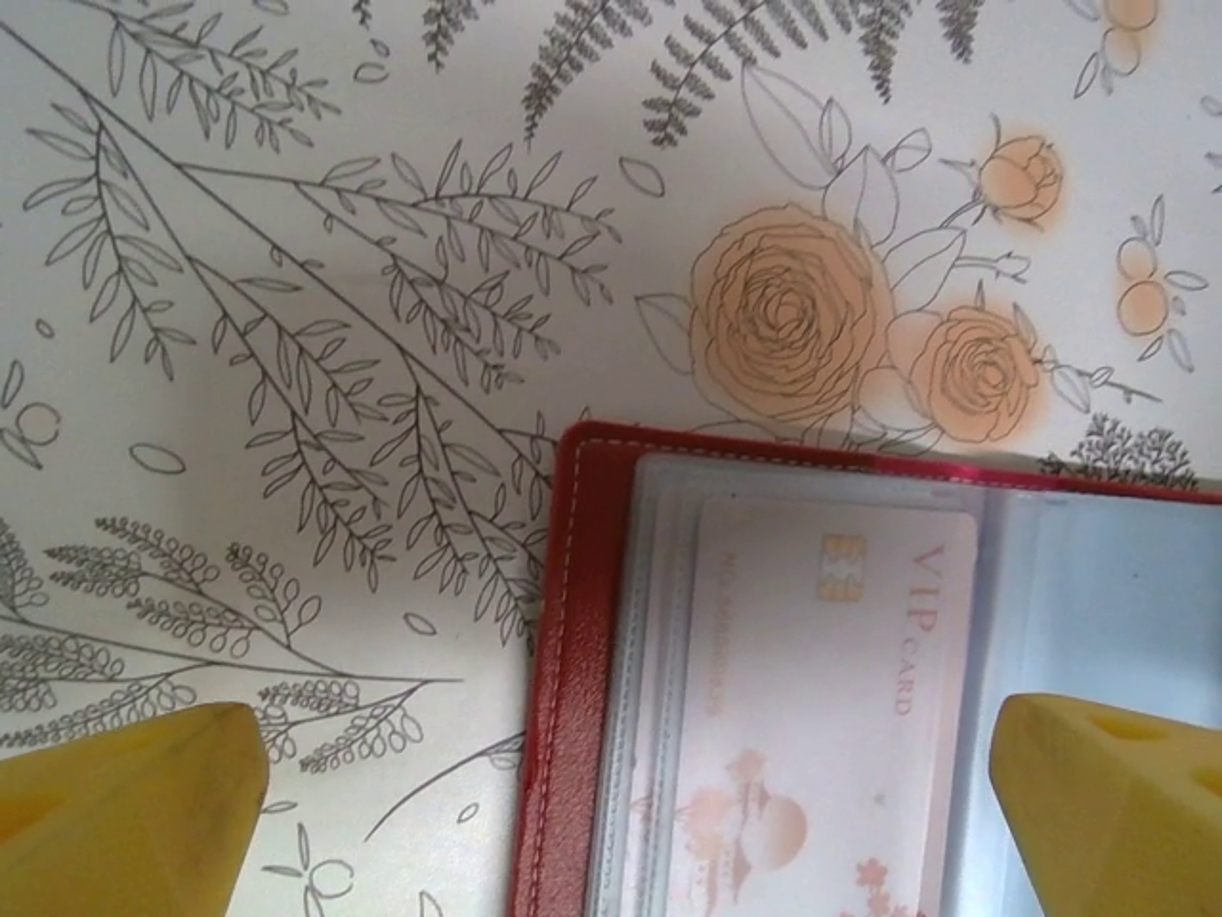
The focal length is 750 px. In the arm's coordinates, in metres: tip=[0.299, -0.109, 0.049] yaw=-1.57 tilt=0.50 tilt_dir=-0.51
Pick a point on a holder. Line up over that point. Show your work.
Holder: at (569, 650)
Spot straight below the gripper: (576, 656)
Offset right in the picture ≈ -0.001 m
Offset up in the picture ≈ 0.001 m
Picture right, in the arm's axes = (cos(yaw), sin(yaw)) = (cos(-1.57), sin(-1.57)) = (0.001, -1.000)
Picture up, in the arm's axes = (-sin(yaw), cos(yaw)) = (1.000, 0.001)
Move = offset right * picture right + offset up * picture up = -0.001 * (0.001, -1.000) + 0.001 * (1.000, 0.001) = (0.001, 0.001) m
Goal = tip + move = (0.299, -0.109) + (0.001, 0.001) = (0.300, -0.108) m
Distance to move = sqrt(0.001^2 + 0.001^2) = 0.001 m
Already lined up (within 0.02 m)? 0.001 < 0.02, so yes
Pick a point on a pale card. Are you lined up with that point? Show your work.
Pale card: at (821, 707)
Spot straight below the gripper: (576, 656)
Offset right in the picture ≈ 0.047 m
Offset up in the picture ≈ -0.014 m
Picture right, in the arm's axes = (cos(yaw), sin(yaw)) = (cos(-1.57), sin(-1.57)) = (0.001, -1.000)
Picture up, in the arm's axes = (-sin(yaw), cos(yaw)) = (1.000, 0.001)
Move = offset right * picture right + offset up * picture up = 0.047 * (0.001, -1.000) + (-0.014) * (1.000, 0.001) = (-0.014, -0.047) m
Goal = tip + move = (0.299, -0.109) + (-0.014, -0.047) = (0.285, -0.156) m
Distance to move = sqrt((-0.014)^2 + (-0.047)^2) = 0.049 m
Lined up (within 0.02 m)? 0.049 >= 0.02, so no
